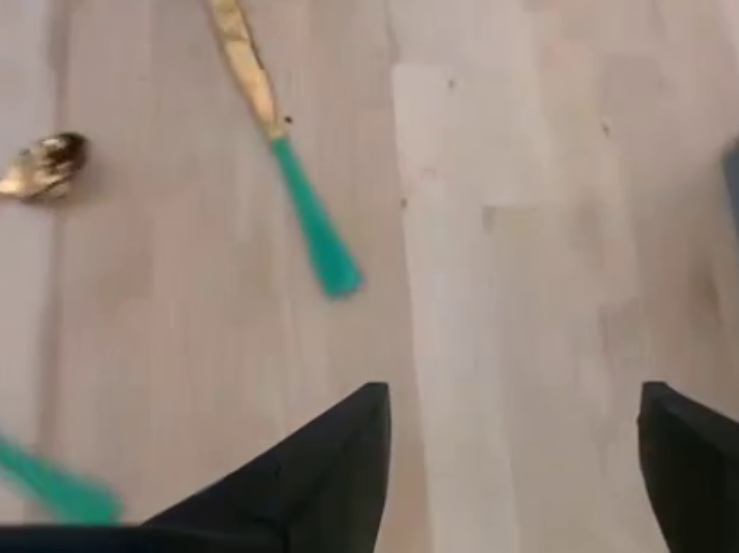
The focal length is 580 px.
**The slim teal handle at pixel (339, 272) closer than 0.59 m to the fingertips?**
Yep.

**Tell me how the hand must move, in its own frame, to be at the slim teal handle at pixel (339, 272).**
Left: 0.078 m, down: 0.041 m, forward: 0.221 m.

